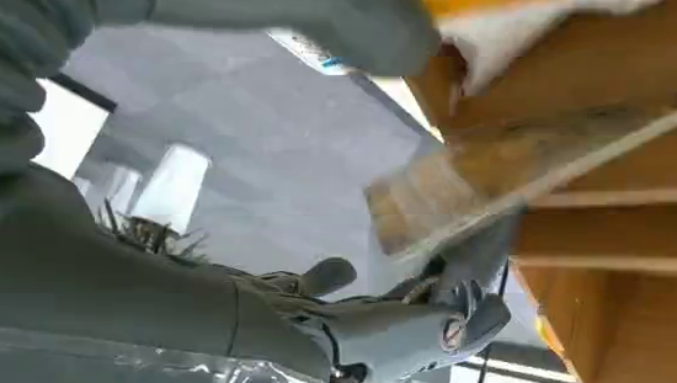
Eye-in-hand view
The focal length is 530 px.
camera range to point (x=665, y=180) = 12.2 centimetres
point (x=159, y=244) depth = 280.8 centimetres
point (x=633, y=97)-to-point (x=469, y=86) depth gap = 3.8 centimetres
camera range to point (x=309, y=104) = 199.1 centimetres
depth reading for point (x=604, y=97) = 11.8 centimetres
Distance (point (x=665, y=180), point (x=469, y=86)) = 5.8 centimetres
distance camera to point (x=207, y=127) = 251.8 centimetres
